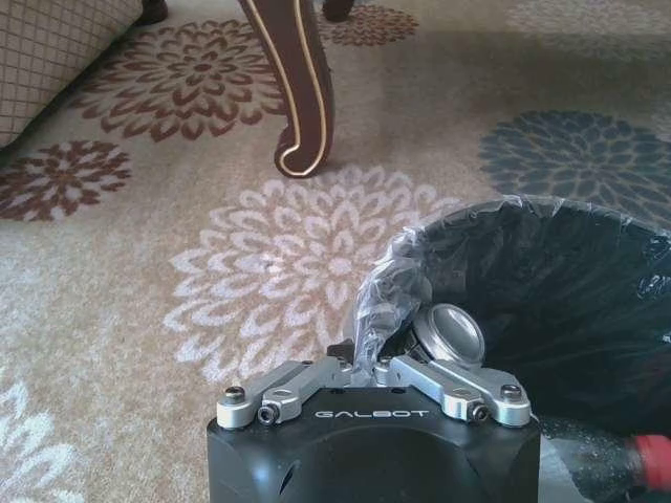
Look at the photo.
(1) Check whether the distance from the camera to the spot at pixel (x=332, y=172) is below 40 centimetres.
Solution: nope
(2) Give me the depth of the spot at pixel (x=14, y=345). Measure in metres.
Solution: about 0.485 metres
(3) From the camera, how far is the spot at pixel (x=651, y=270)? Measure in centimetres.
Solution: about 22.9 centimetres
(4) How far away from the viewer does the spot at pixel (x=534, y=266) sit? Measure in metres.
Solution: about 0.240 metres
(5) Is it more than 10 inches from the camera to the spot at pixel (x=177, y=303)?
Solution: yep
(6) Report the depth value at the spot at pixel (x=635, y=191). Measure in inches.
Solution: about 25.8 inches
